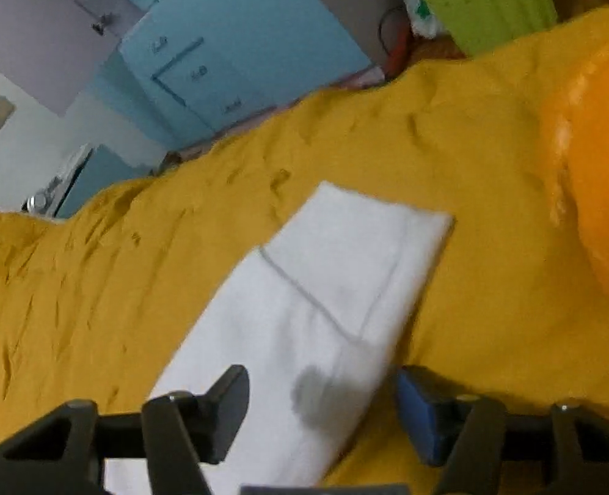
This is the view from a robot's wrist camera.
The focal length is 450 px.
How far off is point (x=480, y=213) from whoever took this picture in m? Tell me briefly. Close to 0.169 m.
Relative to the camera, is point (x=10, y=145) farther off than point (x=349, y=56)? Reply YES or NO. YES.
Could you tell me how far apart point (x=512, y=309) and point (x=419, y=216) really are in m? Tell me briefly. Straight line: 0.060 m.
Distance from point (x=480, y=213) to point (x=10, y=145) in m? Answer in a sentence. The distance is about 2.043 m.
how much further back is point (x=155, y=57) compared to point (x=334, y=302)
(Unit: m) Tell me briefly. Around 1.378 m, I think.
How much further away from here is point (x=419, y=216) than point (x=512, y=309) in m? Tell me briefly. Close to 0.045 m.
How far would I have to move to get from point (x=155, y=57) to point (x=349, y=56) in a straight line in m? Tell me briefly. Around 0.743 m, point to point.
